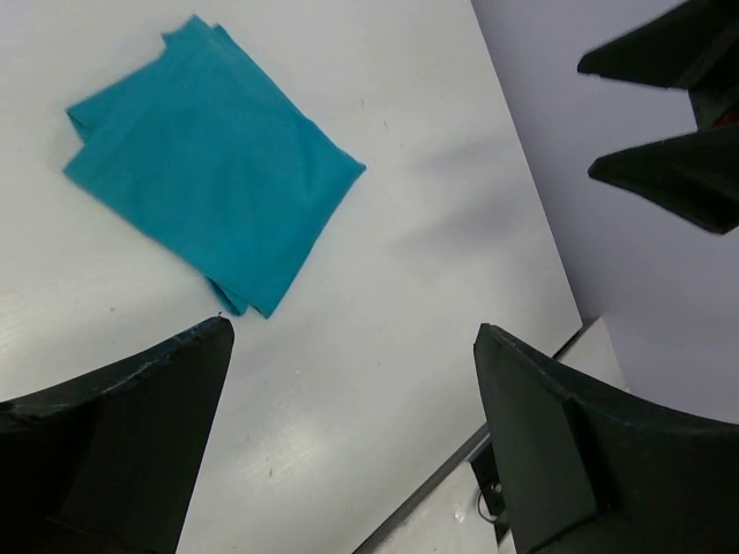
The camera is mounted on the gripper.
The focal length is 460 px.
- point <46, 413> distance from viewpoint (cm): 7.2
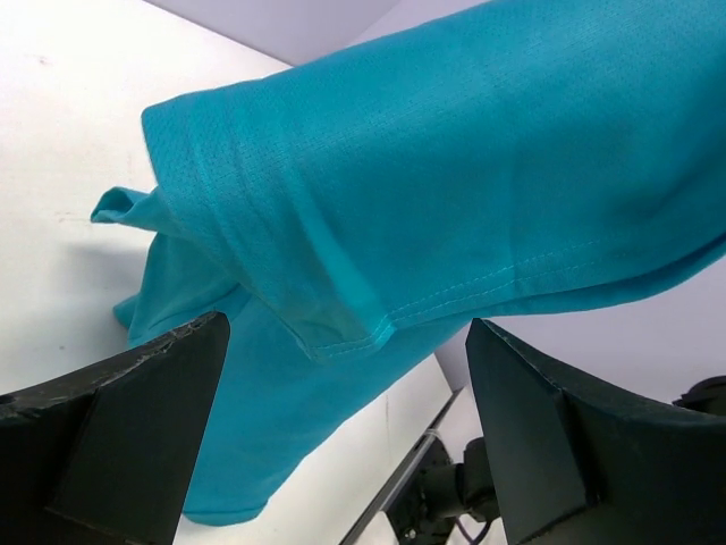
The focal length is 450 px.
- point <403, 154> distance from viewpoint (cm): 12.9
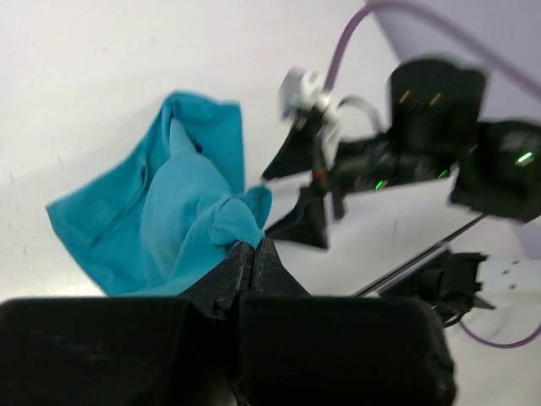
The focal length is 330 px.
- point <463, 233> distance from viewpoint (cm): 69.8
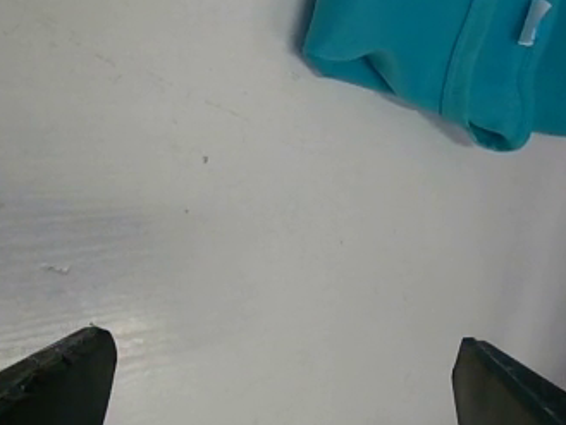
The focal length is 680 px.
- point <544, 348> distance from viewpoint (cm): 65.8
